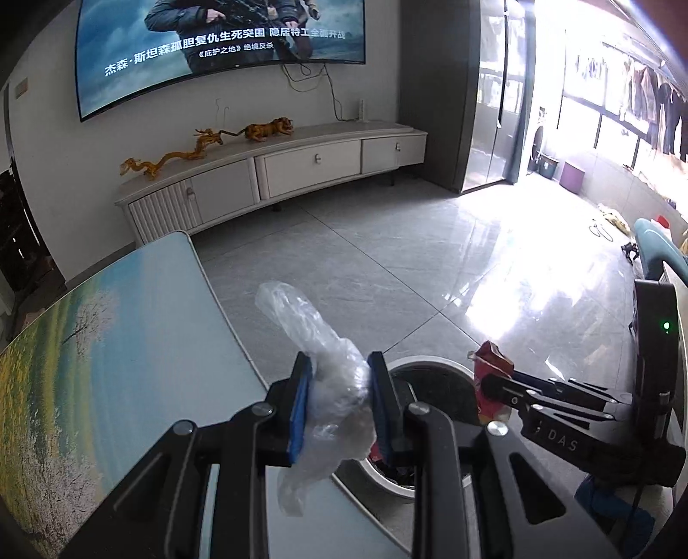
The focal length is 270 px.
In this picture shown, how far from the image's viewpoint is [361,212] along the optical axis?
1.376 meters

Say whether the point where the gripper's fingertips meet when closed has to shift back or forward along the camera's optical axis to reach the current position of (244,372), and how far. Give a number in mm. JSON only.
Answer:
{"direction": "forward", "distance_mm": 79}

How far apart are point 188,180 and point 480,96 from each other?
5.478 feet

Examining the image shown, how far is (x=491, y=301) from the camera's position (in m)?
0.907

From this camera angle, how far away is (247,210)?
1.154 m

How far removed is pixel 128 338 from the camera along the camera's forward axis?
22.6cm

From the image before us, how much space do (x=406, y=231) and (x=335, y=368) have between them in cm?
122.9

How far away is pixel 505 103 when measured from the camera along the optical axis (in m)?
1.276

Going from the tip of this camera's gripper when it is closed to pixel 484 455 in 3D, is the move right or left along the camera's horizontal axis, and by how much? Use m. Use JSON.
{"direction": "right", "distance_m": 0.041}

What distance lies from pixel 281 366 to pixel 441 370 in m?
0.459

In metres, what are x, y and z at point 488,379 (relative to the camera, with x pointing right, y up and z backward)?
(0.110, -0.067, -0.166)

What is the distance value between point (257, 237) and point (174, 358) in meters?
1.067

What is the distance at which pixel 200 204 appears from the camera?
98.1cm

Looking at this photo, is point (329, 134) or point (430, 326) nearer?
point (430, 326)

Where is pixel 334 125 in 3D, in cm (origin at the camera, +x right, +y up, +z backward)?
(-3.6, 98.5, -136.7)

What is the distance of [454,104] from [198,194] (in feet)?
5.082

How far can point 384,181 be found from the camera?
172.9 cm

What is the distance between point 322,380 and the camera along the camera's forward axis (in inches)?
3.89

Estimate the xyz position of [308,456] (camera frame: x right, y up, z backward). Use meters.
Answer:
(-0.014, -0.071, -0.096)

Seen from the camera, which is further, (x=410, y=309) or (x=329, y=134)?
(x=329, y=134)

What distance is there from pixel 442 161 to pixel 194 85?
157.3cm

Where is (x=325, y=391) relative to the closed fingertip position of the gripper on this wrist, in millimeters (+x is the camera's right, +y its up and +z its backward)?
(-6, -4, 35)

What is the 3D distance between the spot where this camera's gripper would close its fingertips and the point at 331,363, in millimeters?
29

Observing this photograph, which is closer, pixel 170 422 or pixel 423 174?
pixel 170 422

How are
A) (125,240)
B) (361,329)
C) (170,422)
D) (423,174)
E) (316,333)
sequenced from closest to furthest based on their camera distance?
1. (316,333)
2. (170,422)
3. (361,329)
4. (125,240)
5. (423,174)

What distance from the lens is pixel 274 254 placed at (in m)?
1.108

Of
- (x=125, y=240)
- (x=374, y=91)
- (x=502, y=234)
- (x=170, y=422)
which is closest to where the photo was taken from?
(x=170, y=422)
